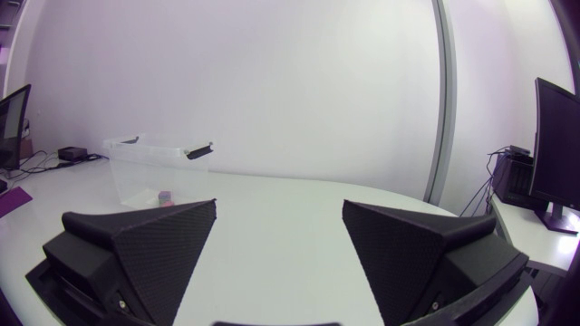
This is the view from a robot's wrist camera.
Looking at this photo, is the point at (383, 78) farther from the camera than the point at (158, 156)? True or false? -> True.
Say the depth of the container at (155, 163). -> 38.2 cm.
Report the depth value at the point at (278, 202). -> 58.2 cm.
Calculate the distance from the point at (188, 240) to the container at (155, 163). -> 38.7 cm.
